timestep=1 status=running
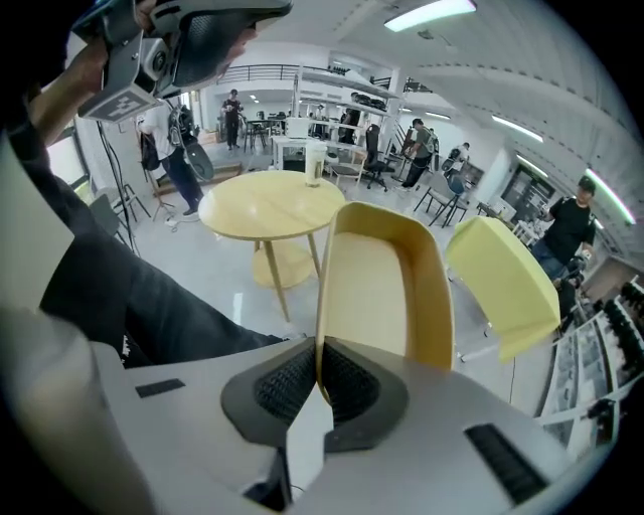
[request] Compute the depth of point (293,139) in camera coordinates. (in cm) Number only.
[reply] 162
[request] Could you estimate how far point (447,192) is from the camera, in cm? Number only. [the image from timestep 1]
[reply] 165
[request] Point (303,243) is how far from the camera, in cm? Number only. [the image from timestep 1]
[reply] 142
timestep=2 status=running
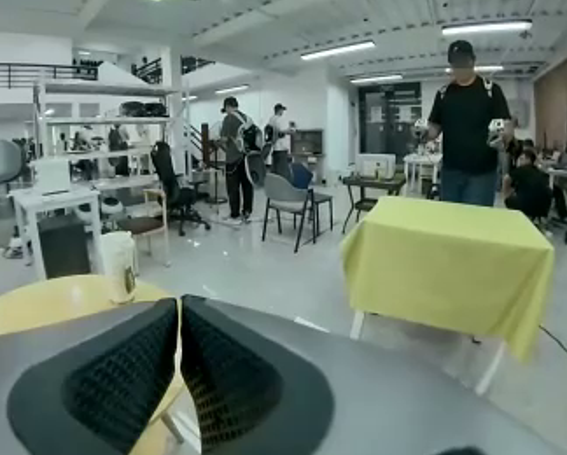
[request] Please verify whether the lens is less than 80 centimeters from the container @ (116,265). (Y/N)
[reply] Y.
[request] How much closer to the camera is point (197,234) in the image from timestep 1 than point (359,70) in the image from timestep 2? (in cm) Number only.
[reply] 378
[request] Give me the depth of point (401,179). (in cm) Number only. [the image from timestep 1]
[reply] 360
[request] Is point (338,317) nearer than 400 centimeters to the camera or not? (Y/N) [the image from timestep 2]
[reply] Y.
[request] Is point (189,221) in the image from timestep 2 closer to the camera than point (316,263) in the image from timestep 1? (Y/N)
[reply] N.
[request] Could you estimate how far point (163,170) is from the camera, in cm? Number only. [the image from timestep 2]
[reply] 269
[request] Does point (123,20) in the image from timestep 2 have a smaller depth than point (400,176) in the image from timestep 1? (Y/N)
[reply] Y.
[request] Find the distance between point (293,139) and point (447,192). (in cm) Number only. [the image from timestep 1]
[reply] 218
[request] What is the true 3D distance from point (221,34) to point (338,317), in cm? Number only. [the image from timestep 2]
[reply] 378
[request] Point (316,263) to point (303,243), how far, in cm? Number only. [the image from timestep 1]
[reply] 51
